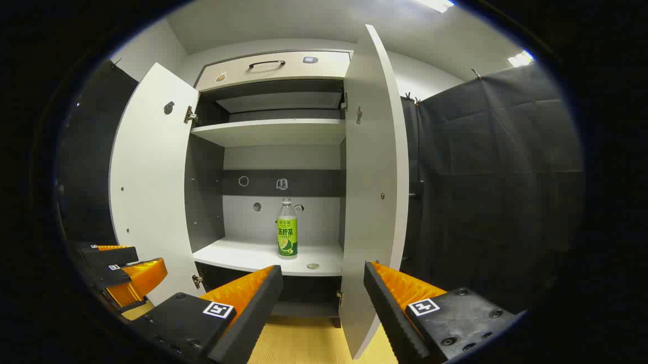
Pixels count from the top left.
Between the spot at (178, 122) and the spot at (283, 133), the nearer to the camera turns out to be the spot at (178, 122).
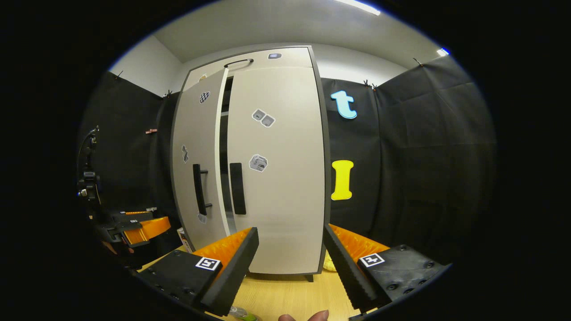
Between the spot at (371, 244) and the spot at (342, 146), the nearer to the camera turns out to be the spot at (371, 244).
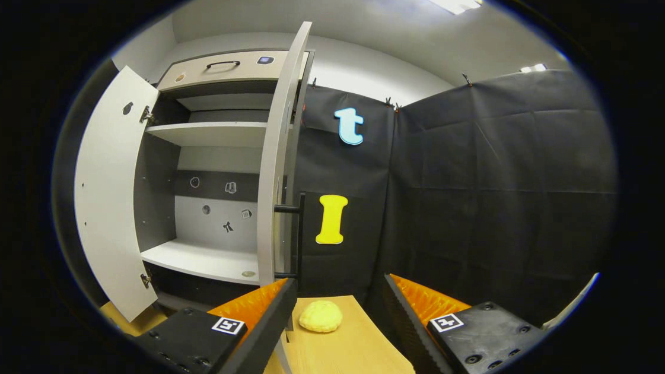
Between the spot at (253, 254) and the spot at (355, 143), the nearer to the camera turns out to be the spot at (253, 254).
